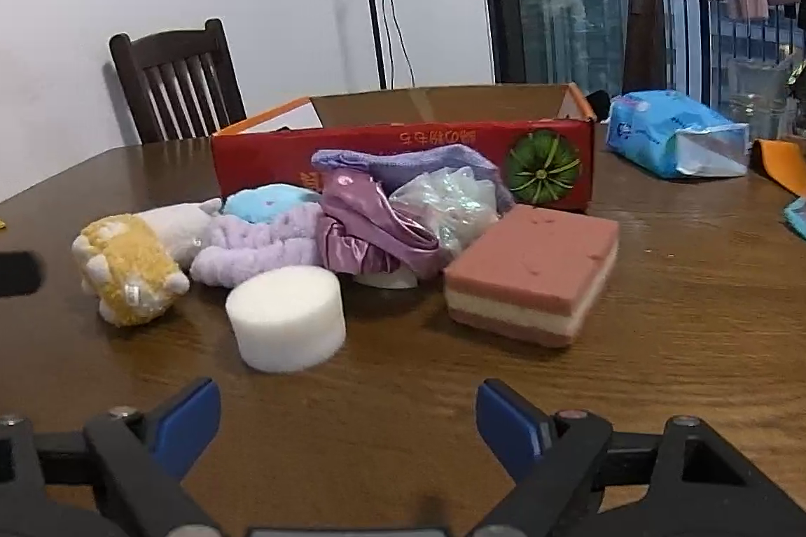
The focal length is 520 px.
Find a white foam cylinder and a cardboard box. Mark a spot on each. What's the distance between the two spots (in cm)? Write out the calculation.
White foam cylinder: at (287, 313), depth ≈ 24.6 cm
Cardboard box: at (264, 148), depth ≈ 43.1 cm
Gap across the image ≈ 12.9 cm
Depth gap = 43.1 − 24.6 = 18.5 cm
Straight-line distance = √(gap across the image² + depth gap²) = √(12.9² + 18.5²) = 22.6 cm
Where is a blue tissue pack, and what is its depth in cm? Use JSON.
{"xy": [661, 129], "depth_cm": 42.0}
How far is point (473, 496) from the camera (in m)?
0.170
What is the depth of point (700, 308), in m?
0.240
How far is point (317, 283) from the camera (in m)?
0.263
